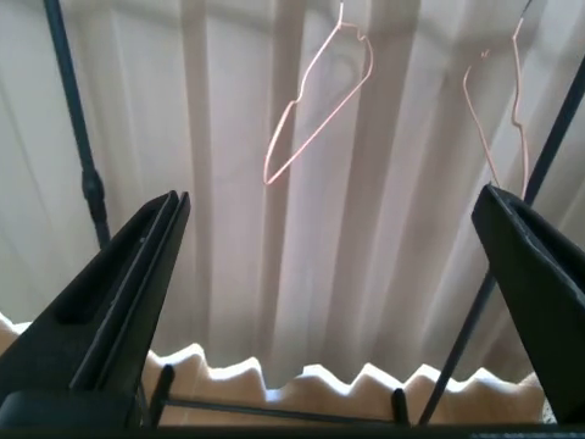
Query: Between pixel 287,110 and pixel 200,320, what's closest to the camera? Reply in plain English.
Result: Between pixel 287,110 and pixel 200,320, the one more in the foreground is pixel 287,110.
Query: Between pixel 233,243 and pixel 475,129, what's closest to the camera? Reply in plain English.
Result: Between pixel 233,243 and pixel 475,129, the one more in the foreground is pixel 475,129.
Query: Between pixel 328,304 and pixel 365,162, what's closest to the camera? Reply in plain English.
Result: Between pixel 328,304 and pixel 365,162, the one more in the foreground is pixel 365,162.
